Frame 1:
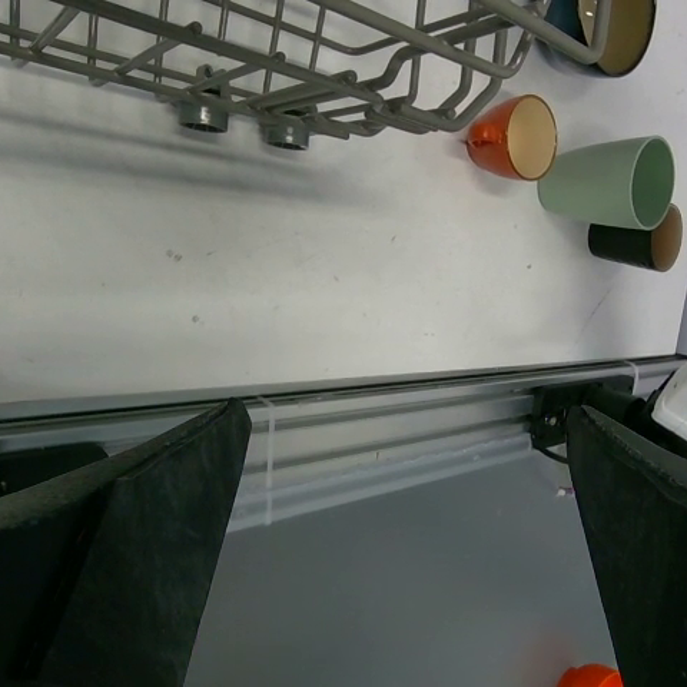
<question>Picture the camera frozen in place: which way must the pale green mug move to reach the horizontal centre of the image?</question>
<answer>Left</answer>
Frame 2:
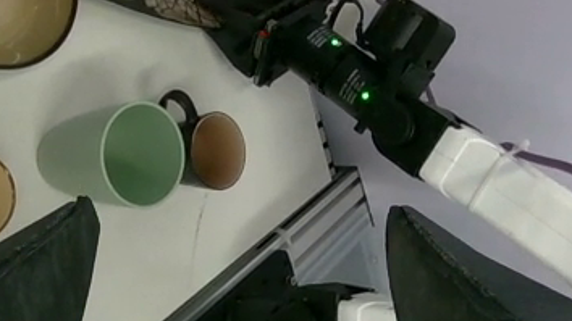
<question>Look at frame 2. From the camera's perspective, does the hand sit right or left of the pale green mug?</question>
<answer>Right</answer>
